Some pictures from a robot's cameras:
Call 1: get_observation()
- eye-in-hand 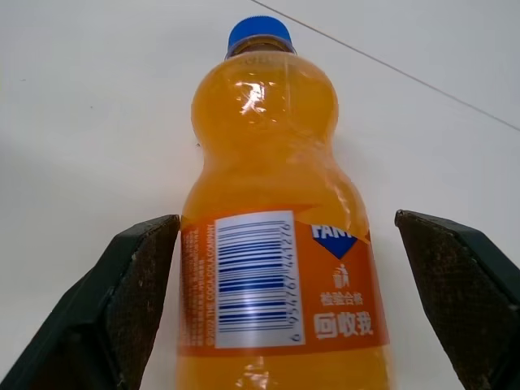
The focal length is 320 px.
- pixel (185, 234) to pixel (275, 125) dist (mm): 44
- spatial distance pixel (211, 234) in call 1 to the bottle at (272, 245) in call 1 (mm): 17
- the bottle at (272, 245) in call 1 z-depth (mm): 79
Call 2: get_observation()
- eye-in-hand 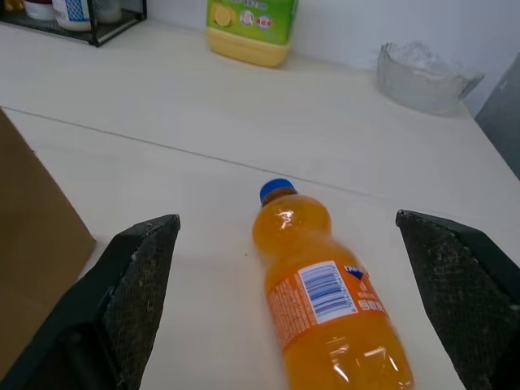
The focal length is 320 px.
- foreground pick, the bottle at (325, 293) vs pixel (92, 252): bottle at (325, 293)
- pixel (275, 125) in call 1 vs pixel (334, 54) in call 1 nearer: pixel (275, 125) in call 1
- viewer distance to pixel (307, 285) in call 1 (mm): 77
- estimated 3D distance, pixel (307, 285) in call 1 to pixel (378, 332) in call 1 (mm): 24
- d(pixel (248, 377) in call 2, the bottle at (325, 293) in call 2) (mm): 63
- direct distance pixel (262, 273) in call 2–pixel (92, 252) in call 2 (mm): 115
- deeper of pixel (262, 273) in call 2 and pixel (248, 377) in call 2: pixel (262, 273) in call 2
